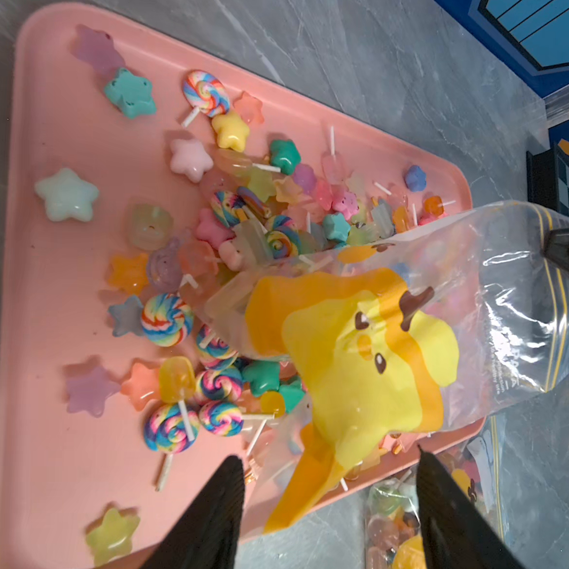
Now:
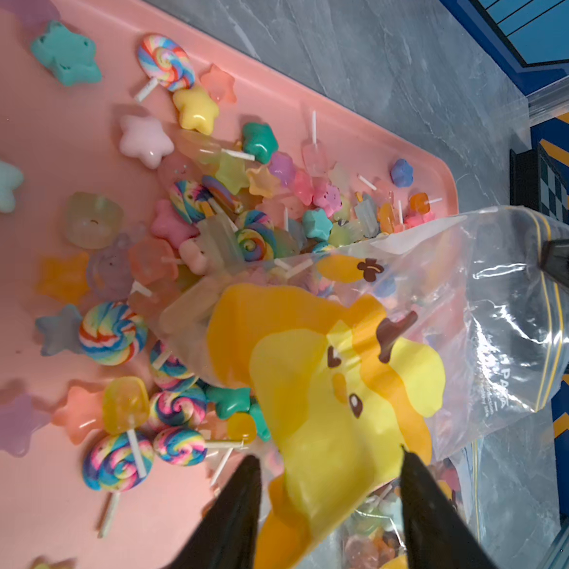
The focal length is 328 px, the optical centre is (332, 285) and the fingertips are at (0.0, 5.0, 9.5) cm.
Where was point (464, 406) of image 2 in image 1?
[476, 382]
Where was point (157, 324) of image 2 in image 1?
[202, 311]
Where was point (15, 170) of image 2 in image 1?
[93, 187]
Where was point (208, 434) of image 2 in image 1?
[244, 409]
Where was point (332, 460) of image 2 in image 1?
[355, 406]
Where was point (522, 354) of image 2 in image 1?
[530, 335]
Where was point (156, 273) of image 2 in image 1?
[200, 269]
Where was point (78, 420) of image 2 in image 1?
[140, 391]
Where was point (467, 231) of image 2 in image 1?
[476, 223]
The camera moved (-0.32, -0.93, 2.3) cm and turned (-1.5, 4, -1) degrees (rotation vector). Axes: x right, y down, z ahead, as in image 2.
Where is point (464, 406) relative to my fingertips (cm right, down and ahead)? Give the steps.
In image 1: (476, 382)
Lens distortion: small
With the camera's turn undone = (476, 382) rotated by (1.5, -4, 1) degrees = (447, 372)
Disparity in y = 372 - 406 = -34 px
Pixels from centre = 372 - 285 = 87 px
Depth = (focal length · move down - pixels from centre · move ahead) / disparity = (328 · (-0.93) - 87 · 2.3) / (-34) = (-305.04 - 200.1) / (-34) = -505.14 / (-34) = 14.9 cm
Right of the camera ≈ 6.0 cm
Down from the camera ≈ 5.1 cm
From the fingertips = (right, down, depth) - fingertips = (6.0, 5.1, 14.9) - (0.0, 5.0, 9.5) = (6.0, 0.1, 5.4) cm
Between the fingers? no
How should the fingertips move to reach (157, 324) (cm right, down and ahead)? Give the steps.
In image 1: (202, 311)
Lens distortion: small
With the camera's turn undone = (202, 311) rotated by (1.5, -4, 1) degrees = (175, 301)
Disparity in y = 301 - 324 = -23 px
Pixels from centre = 301 - 285 = 16 px
Depth = (focal length · move down - pixels from centre · move ahead) / disparity = (328 · (-0.93) - 16 · 2.3) / (-23) = (-305.04 - 36.8) / (-23) = -341.84 / (-23) = 14.9 cm
Right of the camera ≈ -7.9 cm
Down from the camera ≈ 1.6 cm
From the fingertips = (right, down, depth) - fingertips = (-7.9, 1.6, 14.9) - (0.0, 5.0, 9.5) = (-7.9, -3.4, 5.4) cm
Between the fingers? no
